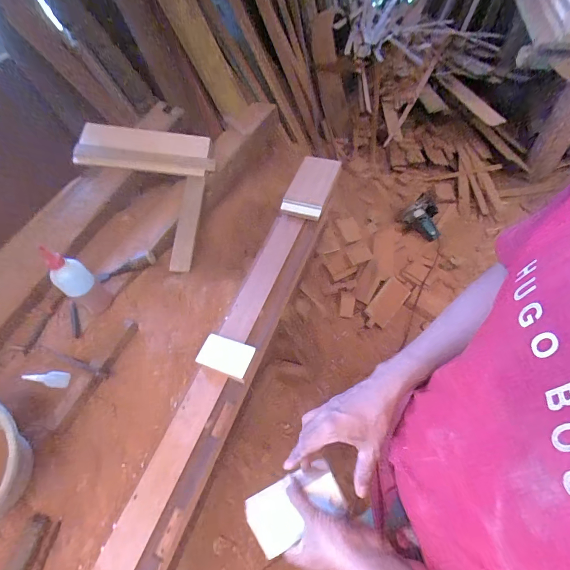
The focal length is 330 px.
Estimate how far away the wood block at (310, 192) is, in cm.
101.2
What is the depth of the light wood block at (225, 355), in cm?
75.1
